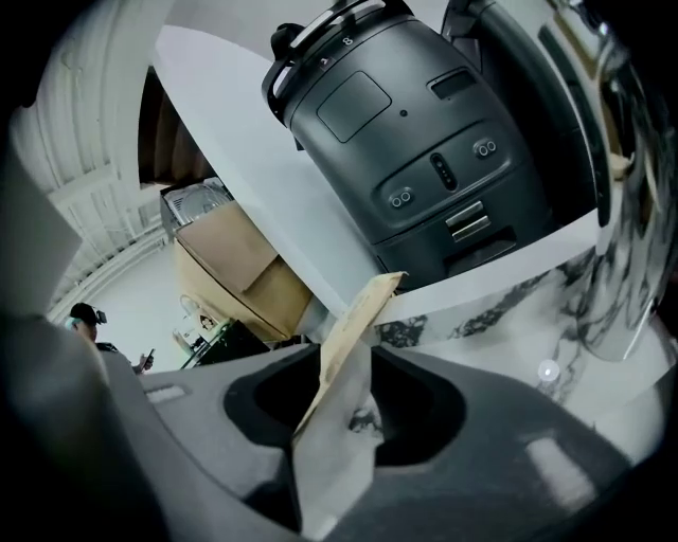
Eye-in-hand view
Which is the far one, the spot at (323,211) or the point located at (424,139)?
The spot at (323,211).
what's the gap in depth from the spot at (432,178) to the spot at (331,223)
33.1 centimetres.
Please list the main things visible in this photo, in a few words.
Dark grey machine, cardboard, person, marble-patterned surface, gripper
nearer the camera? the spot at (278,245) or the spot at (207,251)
The spot at (207,251).
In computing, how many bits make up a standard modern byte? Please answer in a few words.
Eight bits
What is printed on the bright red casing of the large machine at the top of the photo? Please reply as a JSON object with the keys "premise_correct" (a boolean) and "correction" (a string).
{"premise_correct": false, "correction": "The casing of the large machine is dark grey, not bright red."}
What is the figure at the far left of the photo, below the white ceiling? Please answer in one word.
Person
